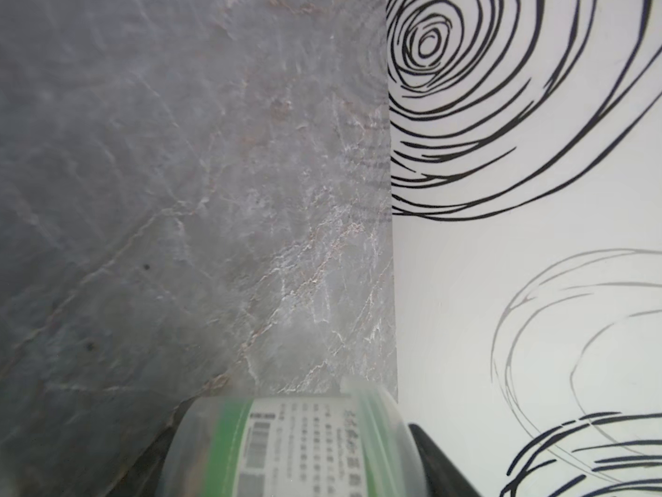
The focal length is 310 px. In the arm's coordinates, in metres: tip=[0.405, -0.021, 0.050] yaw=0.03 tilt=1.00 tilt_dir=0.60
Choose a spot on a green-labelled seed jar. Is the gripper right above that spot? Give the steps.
Green-labelled seed jar: at (288, 474)
Where the gripper would land: (205, 405)
Gap right in the picture ≈ -0.023 m, after correcting for the viewing angle (in raw pixels, the point is right of the landing spot)
Gap up in the picture ≈ 0.008 m, after correcting for the viewing angle (in raw pixels, the point is below the landing spot)
Picture right, in the arm's axes = (cos(yaw), sin(yaw)) = (cos(0.03), sin(0.03)) = (1.000, 0.030)
Picture up, in the arm's axes = (-sin(yaw), cos(yaw)) = (-0.030, 1.000)
Move = gap right × picture right + gap up × picture up = -0.023 × (1.000, 0.030) + 0.008 × (-0.030, 1.000) = (-0.023, 0.007) m
New position = tip + move = (0.405, -0.021) + (-0.023, 0.007) = (0.382, -0.014) m
Length of the move = √((-0.023)² + 0.007²) = 0.024 m
Lined up (within 0.02 m)? 0.024 ≥ 0.02, so no
